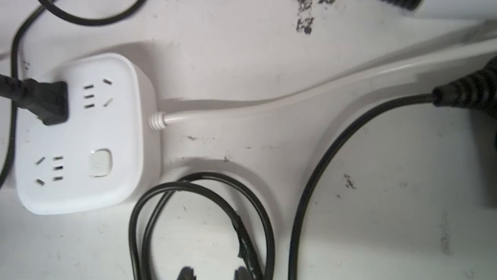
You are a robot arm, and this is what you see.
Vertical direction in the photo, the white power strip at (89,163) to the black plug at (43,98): up.
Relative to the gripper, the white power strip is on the left.
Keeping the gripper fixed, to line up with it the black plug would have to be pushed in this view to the right.
